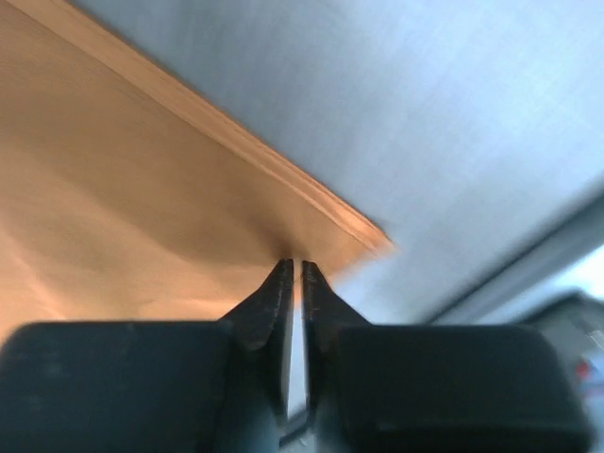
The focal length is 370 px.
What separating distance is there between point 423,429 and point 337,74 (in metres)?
0.091

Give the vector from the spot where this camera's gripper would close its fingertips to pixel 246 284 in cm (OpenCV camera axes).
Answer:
(-2.2, 0.8, 1.5)

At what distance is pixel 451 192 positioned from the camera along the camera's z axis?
136 millimetres

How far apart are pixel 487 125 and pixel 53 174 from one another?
0.452 feet

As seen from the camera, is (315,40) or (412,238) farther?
(412,238)

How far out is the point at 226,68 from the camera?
0.097 m

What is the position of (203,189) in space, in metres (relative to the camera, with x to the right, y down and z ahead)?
(-0.034, -0.012, 0.124)

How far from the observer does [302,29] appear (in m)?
0.092

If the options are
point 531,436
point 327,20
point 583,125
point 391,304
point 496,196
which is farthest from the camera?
point 391,304

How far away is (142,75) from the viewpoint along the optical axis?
0.096 m

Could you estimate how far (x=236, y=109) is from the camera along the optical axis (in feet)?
0.346

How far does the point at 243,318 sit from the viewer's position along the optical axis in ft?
0.284

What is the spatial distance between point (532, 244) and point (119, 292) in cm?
18.5

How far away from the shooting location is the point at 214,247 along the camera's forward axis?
0.145 metres

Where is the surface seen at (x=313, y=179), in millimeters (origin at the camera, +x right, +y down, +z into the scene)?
(4, -16, 126)

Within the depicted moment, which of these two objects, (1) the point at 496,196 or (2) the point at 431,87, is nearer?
(2) the point at 431,87

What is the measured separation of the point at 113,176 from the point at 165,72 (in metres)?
0.041

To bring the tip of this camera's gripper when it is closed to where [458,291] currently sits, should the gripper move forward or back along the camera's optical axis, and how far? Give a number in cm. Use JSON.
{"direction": "forward", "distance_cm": 3.6}

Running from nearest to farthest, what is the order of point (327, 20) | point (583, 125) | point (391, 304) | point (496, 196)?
1. point (327, 20)
2. point (583, 125)
3. point (496, 196)
4. point (391, 304)

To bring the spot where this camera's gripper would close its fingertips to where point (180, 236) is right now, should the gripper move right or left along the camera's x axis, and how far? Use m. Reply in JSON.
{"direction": "left", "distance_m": 0.044}

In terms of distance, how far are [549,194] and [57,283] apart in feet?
0.663

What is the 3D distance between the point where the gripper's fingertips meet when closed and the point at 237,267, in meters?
0.026

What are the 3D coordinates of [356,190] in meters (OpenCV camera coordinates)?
(0.019, -0.013, 0.132)

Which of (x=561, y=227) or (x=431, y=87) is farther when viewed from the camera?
(x=561, y=227)

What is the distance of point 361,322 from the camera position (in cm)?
8.5

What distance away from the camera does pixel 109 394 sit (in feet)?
0.102

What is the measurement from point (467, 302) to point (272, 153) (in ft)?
0.462
